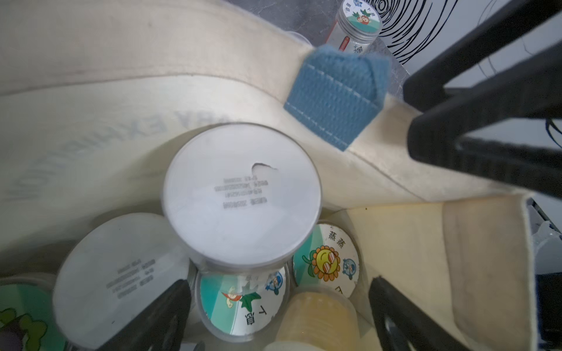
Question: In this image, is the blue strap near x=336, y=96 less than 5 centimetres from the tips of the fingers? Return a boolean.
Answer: false

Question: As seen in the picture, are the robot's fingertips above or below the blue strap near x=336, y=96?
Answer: The robot's fingertips appear below the blue strap near x=336, y=96 in the picture.

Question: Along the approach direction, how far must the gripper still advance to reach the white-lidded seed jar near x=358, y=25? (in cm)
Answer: Still 35 centimetres.

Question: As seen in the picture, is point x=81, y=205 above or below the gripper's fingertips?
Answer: Point x=81, y=205 appears above the gripper's fingertips in the picture.

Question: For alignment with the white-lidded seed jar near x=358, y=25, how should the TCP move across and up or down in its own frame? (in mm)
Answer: Go 137 millimetres right and 155 millimetres up.

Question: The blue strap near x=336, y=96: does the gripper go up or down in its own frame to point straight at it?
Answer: Go up.

